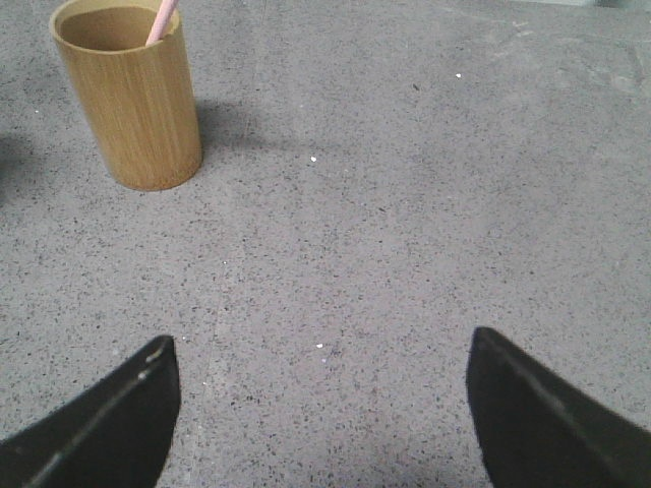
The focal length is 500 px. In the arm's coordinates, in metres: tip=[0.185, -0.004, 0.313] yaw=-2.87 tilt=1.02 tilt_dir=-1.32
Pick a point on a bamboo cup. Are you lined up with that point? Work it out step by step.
Bamboo cup: pixel (132, 86)
Where the gripper would land if lowered straight down: below the image
Gap right in the image ≈ -0.125 m
Gap up in the image ≈ 0.233 m
Image right, in the arm's axes = (cos(yaw), sin(yaw)) = (cos(-2.87), sin(-2.87)) = (-0.963, -0.268)
Image up, in the arm's axes = (-sin(yaw), cos(yaw)) = (0.268, -0.963)
Move = gap right × image right + gap up × image up = -0.125 × (-0.963, -0.268) + 0.233 × (0.268, -0.963) = (0.183, -0.191) m
Goal = tip + move = (0.185, -0.004) + (0.183, -0.191) = (0.368, -0.195) m
Distance to move = √(0.183² + (-0.191)²) = 0.265 m
Lined up (within 0.02 m)? 0.265 ≥ 0.02, so no
